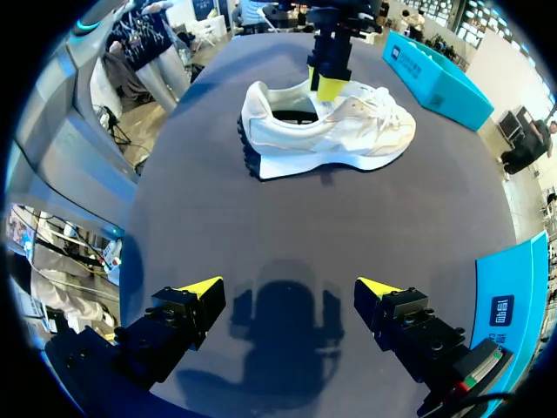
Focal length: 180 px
For this image, determine the depth of point (191, 139).
a: 586 millimeters
b: 285 millimeters
Answer: b
For this image, determine the depth of point (275, 356).
a: 91 millimeters
b: 173 millimeters
Answer: b
For this image, determine the depth of point (196, 344).
a: 60 millimeters
b: 92 millimeters
Answer: a
For this image, determine the depth of point (185, 198).
a: 243 millimeters
b: 123 millimeters
c: 62 millimeters
d: 31 millimeters
Answer: a
For this image, determine the depth of point (350, 325).
a: 59 millimeters
b: 127 millimeters
c: 187 millimeters
d: 86 millimeters
Answer: c
For this image, determine the depth of point (383, 208).
a: 239 millimeters
b: 147 millimeters
c: 90 millimeters
Answer: a
Any idea how far point (196, 344) is from point (191, 139)?
a: 153 millimeters
b: 330 millimeters
Answer: b
What distance is point (344, 326) from the camera at?
a: 187 millimeters
b: 116 millimeters
Answer: a
